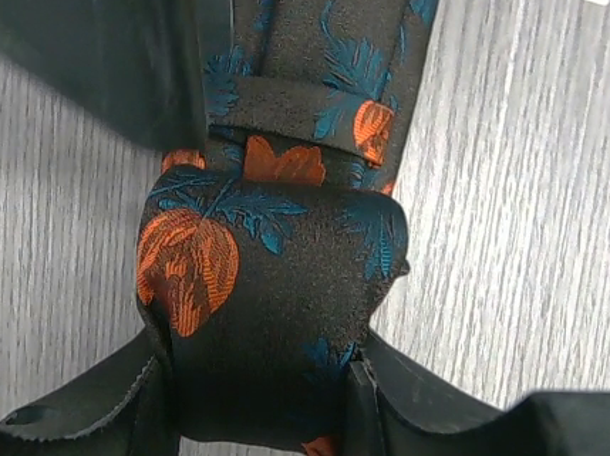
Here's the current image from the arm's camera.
Which is closer: the surface at (114, 6), the surface at (263, 132)?
Answer:
The surface at (114, 6).
How far does the camera sit from the surface at (570, 303) (m)? A rough figure will do.
Answer:
0.16 metres.
How far is the surface at (105, 245) from me, looking through this camera (m)? A rough figure will do.
Answer:
0.15 metres.
What's the z-distance of the surface at (177, 16) from the camera (m)? A rough figure will do.
Answer:
0.07 metres.
Q: distance between the surface at (566, 206) and the surface at (177, 16) (m)? A rough figure will do.
Answer:
0.13 metres.
Measure the straight-line distance from the surface at (114, 6) to the surface at (263, 132). Measure in m. A rough figure will do.
Answer:
0.07 metres.
